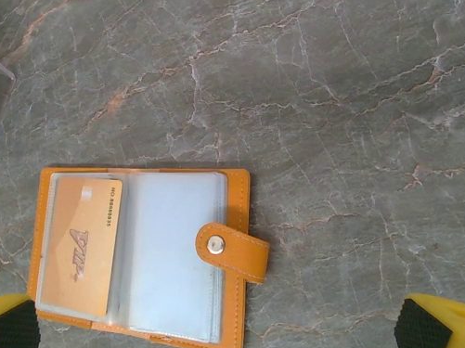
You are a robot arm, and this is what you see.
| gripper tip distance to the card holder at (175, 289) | 12.2 cm |
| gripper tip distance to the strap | 9.3 cm |
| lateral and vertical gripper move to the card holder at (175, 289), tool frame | left: 2.3 cm; down: 7.8 cm |
